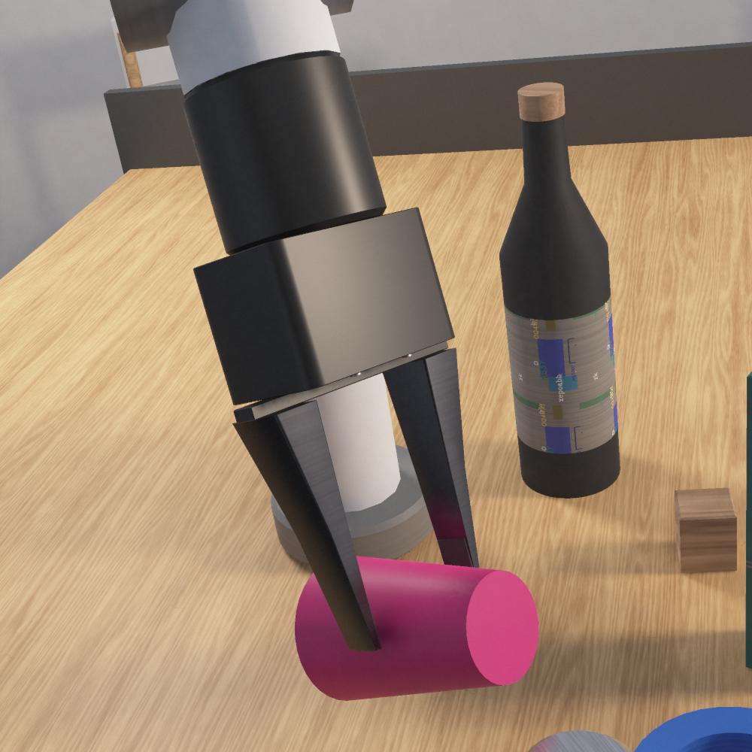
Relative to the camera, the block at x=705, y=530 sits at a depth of 80 cm.
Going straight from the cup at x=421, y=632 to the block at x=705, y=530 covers 34 cm.
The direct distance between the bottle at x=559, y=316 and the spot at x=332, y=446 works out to 18 cm.
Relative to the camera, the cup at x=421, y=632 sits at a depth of 52 cm.
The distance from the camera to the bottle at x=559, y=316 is 84 cm.
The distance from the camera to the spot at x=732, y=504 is 80 cm.
